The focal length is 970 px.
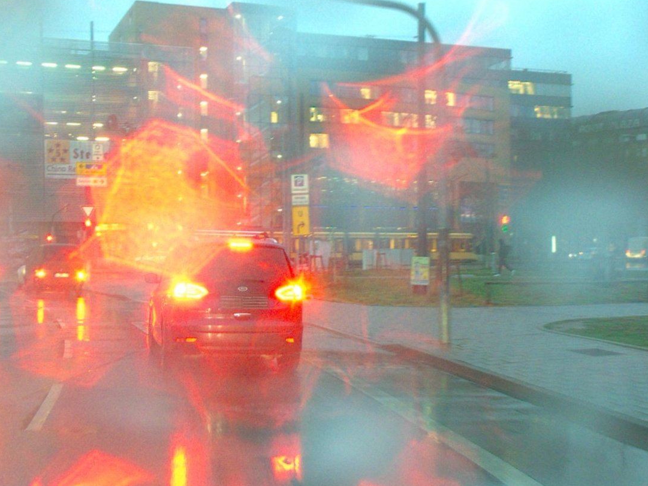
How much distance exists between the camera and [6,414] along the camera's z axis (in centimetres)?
926

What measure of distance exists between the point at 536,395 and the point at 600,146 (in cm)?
2415

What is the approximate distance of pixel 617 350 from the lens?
1394 centimetres

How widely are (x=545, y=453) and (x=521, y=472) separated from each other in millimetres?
788

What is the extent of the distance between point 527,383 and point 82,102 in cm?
4411

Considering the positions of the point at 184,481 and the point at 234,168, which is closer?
the point at 184,481

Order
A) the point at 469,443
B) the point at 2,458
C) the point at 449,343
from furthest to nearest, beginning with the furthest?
the point at 449,343, the point at 469,443, the point at 2,458

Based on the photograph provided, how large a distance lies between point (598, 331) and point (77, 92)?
133 ft

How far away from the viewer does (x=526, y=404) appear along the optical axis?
10.6m

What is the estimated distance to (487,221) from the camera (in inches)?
2612

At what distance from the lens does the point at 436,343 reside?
15671 mm

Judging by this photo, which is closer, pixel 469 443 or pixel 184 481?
pixel 469 443

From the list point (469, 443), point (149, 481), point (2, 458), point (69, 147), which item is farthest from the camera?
point (69, 147)

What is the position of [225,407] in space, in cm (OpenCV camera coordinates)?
(-119, 189, 1166)

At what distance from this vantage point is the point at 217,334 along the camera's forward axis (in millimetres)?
11806

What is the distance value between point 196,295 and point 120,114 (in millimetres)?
42426

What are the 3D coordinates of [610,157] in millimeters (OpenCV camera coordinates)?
(9933, -2841, 33624)

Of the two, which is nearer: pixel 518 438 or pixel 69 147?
pixel 518 438

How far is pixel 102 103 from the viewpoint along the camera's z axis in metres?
52.1

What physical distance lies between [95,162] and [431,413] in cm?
4523

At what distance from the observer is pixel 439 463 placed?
7260 millimetres

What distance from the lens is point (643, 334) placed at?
16070 mm

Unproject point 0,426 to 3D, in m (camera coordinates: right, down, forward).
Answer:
(-2.88, 1.55, 8.57)
